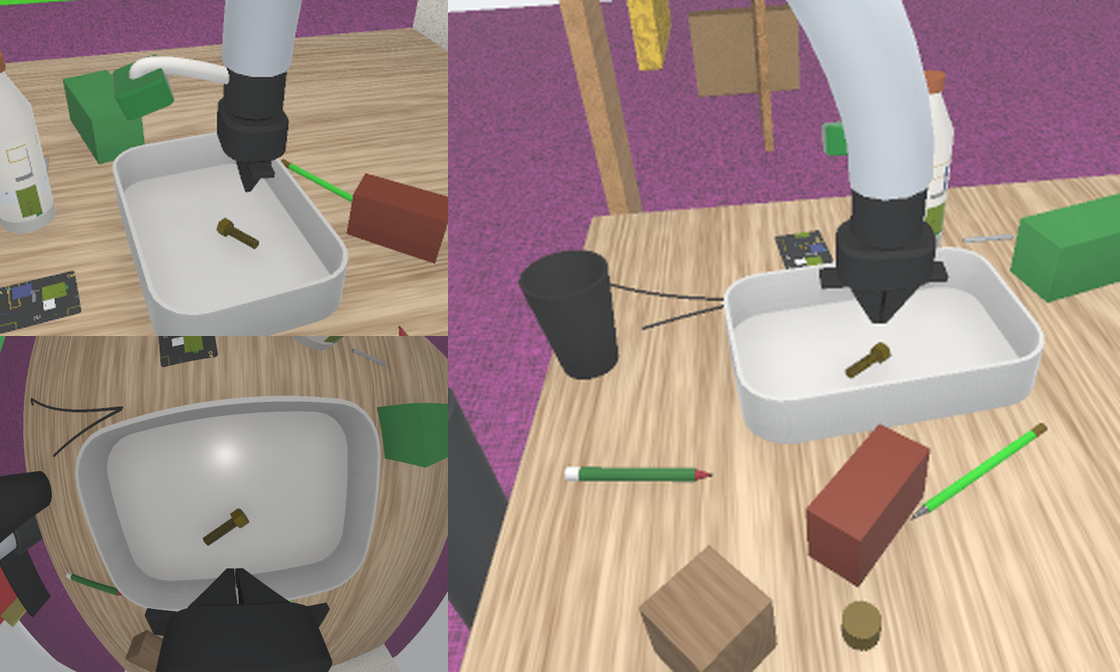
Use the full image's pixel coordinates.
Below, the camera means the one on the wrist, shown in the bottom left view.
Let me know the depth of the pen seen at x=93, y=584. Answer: About 20.7 cm
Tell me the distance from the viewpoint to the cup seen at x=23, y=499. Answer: About 12.0 cm
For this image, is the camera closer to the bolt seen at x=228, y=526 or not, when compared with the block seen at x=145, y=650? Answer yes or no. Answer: Yes
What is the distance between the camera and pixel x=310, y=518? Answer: About 18.0 cm
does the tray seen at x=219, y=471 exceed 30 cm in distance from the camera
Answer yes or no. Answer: No
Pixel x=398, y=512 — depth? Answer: About 18.3 cm
